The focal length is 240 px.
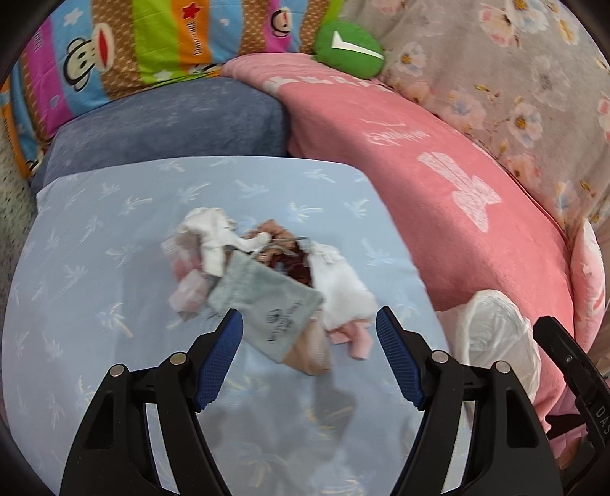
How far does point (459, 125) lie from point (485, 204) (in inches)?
23.19

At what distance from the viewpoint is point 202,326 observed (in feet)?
0.68

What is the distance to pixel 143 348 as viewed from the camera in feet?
0.57

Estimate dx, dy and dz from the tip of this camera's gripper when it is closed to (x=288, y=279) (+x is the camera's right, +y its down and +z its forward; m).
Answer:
(-0.020, -0.008, 0.077)

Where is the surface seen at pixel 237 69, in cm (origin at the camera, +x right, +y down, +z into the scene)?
(-26.9, -66.5, 64.9)

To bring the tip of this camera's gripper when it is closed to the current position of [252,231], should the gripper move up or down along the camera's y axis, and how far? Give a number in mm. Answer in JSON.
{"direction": "up", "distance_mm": 56}

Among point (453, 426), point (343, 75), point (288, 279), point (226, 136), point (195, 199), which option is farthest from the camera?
point (343, 75)

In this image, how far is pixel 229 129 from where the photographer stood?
1.733 ft

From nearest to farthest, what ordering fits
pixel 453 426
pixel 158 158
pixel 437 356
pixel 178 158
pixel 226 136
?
1. pixel 453 426
2. pixel 437 356
3. pixel 178 158
4. pixel 158 158
5. pixel 226 136

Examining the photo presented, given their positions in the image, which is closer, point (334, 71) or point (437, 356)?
point (437, 356)

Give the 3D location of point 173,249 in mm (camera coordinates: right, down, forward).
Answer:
(-138, 0, 209)

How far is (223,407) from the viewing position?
0.546 feet

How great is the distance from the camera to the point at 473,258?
0.35m

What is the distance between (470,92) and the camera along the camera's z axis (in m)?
0.62

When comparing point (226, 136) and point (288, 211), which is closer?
point (288, 211)

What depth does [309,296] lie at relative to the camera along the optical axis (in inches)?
7.93

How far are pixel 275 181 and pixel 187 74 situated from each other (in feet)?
2.35

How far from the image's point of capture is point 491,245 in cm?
34.5

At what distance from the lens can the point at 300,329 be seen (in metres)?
0.19

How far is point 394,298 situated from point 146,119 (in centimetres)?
66.9

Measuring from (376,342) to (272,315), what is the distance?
122 mm

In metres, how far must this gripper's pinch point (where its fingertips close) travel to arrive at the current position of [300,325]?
0.07

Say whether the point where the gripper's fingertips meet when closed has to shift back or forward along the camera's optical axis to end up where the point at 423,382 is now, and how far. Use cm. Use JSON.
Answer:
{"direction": "back", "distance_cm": 6.5}

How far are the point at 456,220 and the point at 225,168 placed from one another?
1.343 ft

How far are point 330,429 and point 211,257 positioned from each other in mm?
197

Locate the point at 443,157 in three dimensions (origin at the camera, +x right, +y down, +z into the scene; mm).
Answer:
(347, -240, 504)
